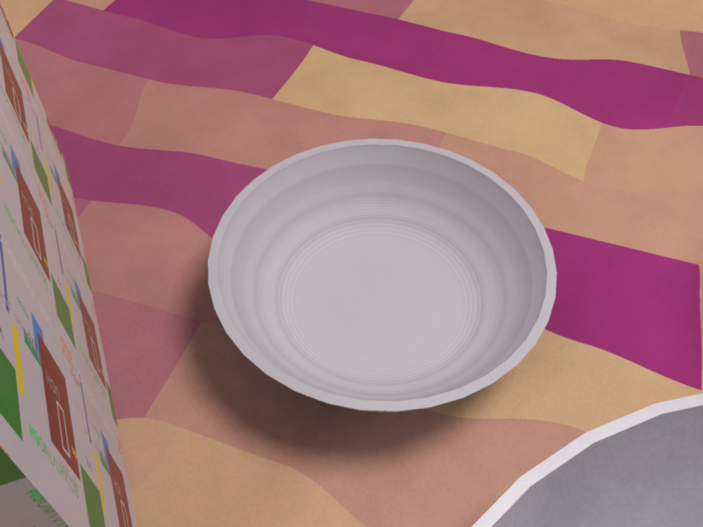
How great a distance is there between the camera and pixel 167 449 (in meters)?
0.223

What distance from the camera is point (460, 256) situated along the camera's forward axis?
263 mm

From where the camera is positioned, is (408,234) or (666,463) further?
(408,234)

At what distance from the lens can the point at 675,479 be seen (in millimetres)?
191

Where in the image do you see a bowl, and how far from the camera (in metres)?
(381, 274), 0.261 metres

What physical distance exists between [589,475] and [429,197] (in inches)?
4.85

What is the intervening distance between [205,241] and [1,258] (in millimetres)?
138

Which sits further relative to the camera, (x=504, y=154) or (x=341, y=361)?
(x=504, y=154)

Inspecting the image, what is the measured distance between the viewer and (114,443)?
21.1 centimetres

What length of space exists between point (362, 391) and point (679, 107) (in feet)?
0.683

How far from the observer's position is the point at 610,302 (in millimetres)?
259

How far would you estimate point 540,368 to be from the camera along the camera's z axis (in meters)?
0.242

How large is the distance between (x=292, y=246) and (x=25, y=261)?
0.380 ft

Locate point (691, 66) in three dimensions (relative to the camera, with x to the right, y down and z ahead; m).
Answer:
(0.161, -0.094, 0.346)

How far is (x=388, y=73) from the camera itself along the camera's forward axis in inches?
13.43

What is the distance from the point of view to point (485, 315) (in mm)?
246

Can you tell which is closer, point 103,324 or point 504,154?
point 103,324

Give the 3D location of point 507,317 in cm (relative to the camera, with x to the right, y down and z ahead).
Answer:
(5.1, 1.8, 23.8)
